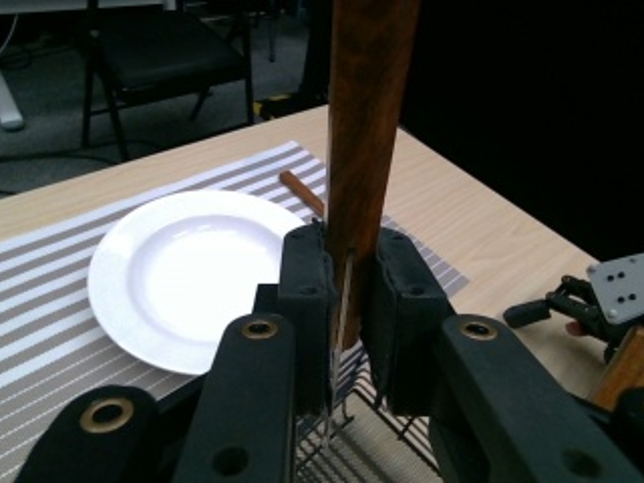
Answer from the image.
Quick check: how far is the handle seen at (369, 121) from the white plate seen at (184, 272)? Tell me briefly. It's about 14.4 inches.
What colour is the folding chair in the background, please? The chair in the background is black.
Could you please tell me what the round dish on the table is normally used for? Serving food
Need depth of the point at (75, 284) from the camera. Tell me briefly. It's roughly 15.2 inches from the lens.
Looking at this photo, what's the depth of the handle seen at (369, 121)? Tell me briefly. The handle seen at (369, 121) sits about 2.8 inches away.
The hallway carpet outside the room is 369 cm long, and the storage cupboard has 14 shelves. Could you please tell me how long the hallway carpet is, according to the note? 369 cm
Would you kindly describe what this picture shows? A dark gripper holds a wooden-handled item over a wire rack, beside a table set with a plate on a striped placemat.
